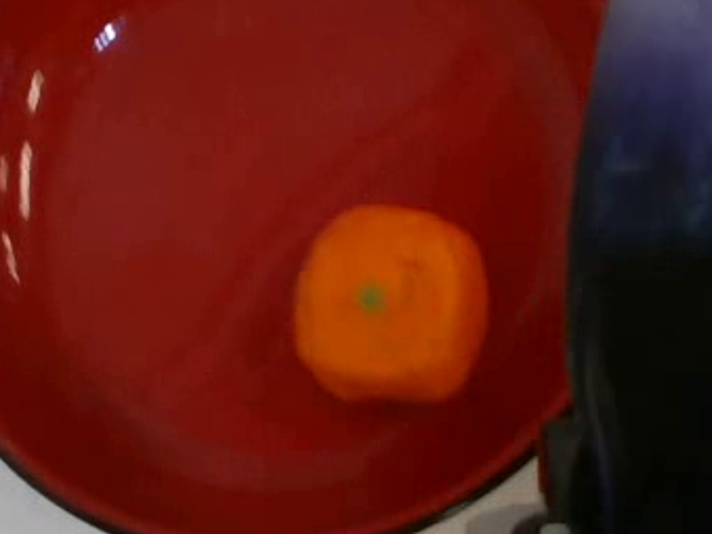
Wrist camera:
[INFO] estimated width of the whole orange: 5.9 centimeters
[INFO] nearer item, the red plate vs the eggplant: The eggplant
